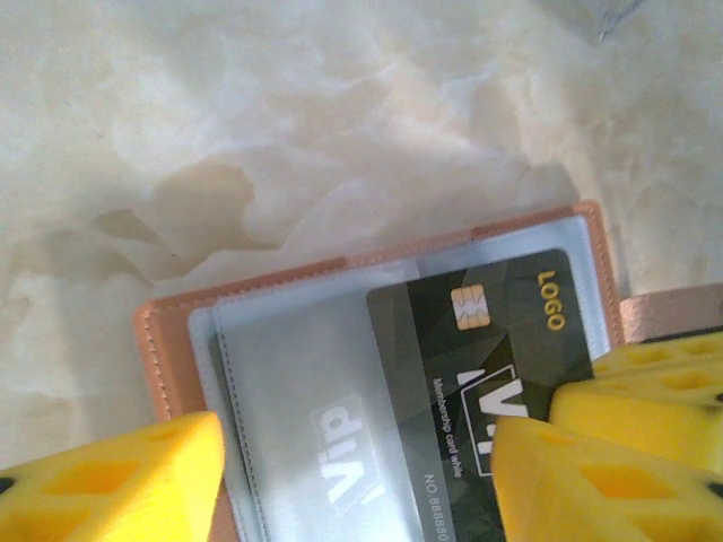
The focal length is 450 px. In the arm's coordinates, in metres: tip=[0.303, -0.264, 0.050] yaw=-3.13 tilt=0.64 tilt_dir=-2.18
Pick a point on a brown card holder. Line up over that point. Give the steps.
Brown card holder: pixel (162, 318)
Spot straight below the gripper: (316, 406)
Gap right in the picture ≈ -0.039 m
Gap up in the picture ≈ 0.023 m
Picture right, in the arm's axes = (cos(yaw), sin(yaw)) = (cos(-3.13), sin(-3.13)) = (-1.000, -0.012)
Picture up, in the arm's axes = (-sin(yaw), cos(yaw)) = (0.012, -1.000)
Move = gap right * picture right + gap up * picture up = -0.039 * (-1.000, -0.012) + 0.023 * (0.012, -1.000) = (0.039, -0.023) m
Goal = tip + move = (0.303, -0.264) + (0.039, -0.023) = (0.342, -0.287) m
Length of the move = sqrt(0.039^2 + (-0.023)^2) = 0.045 m
Lined up before the move (within 0.02 m)? 0.045 >= 0.02, so no
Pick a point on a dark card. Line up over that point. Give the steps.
Dark card: pixel (478, 343)
Spot straight below the gripper: (316, 406)
Gap right in the picture ≈ 0.040 m
Gap up in the picture ≈ 0.018 m
Picture right, in the arm's axes = (cos(yaw), sin(yaw)) = (cos(-3.13), sin(-3.13)) = (-1.000, -0.012)
Picture up, in the arm's axes = (-sin(yaw), cos(yaw)) = (0.012, -1.000)
Move = gap right * picture right + gap up * picture up = 0.040 * (-1.000, -0.012) + 0.018 * (0.012, -1.000) = (-0.040, -0.018) m
Goal = tip + move = (0.303, -0.264) + (-0.040, -0.018) = (0.263, -0.282) m
Length of the move = sqrt((-0.040)^2 + (-0.018)^2) = 0.044 m
Lined up before the move (within 0.02 m)? 0.044 >= 0.02, so no
